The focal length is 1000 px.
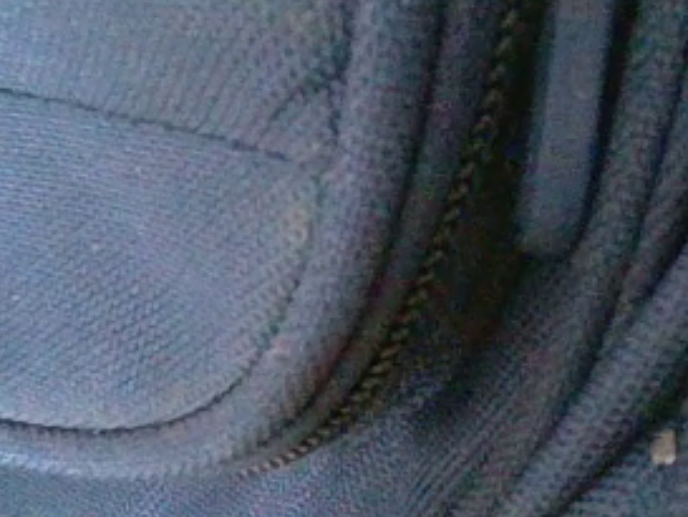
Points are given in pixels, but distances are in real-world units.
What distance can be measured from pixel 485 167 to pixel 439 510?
0.109 feet

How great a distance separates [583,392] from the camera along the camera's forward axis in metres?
0.077

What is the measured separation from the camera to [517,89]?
78 mm

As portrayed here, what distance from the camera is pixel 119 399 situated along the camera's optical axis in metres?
0.093

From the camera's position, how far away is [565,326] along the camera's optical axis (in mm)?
80

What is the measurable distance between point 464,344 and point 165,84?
0.034 metres

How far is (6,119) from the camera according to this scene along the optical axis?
9.3 cm

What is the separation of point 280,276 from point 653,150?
31mm

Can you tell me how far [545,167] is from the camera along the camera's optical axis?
0.077m

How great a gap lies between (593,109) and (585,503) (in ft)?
0.100

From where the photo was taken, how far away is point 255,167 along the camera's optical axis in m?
0.080

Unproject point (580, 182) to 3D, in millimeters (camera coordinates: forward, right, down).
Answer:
(77, 19, -6)

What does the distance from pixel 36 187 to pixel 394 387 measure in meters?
0.037

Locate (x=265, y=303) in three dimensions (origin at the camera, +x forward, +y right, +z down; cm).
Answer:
(8.2, -0.6, 0.4)

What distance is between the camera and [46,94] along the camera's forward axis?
0.089 meters

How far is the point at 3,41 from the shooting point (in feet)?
0.291

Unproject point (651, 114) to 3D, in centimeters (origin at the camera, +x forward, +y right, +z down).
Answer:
(7.4, 2.4, -1.1)
